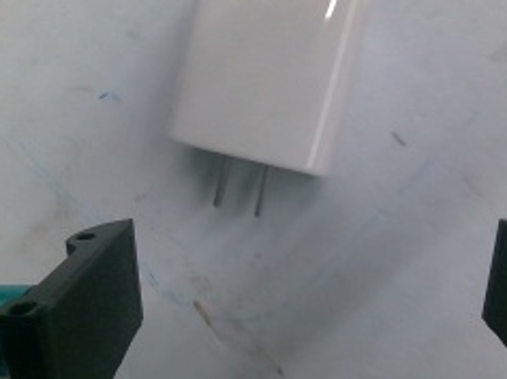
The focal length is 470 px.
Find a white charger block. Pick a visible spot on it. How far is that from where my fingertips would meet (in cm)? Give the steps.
Where the fingertips would meet: at (311, 272), depth ~ 11.4 cm
White charger block: at (277, 33), depth ~ 12.2 cm
Ahead = object depth - fingertip depth = 12.2 - 11.4 = 0.8 cm
Right of the fingertips ~ -0.8 cm
Down from the fingertips ~ -6.2 cm
Total distance = sqrt(ahead**2 + right**2 + down**2) = sqrt(0.8**2 + (-0.8)**2 + (-6.2)**2) = 6.3 cm
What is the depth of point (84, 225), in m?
0.16
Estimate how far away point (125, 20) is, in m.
0.15
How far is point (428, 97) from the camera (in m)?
0.14
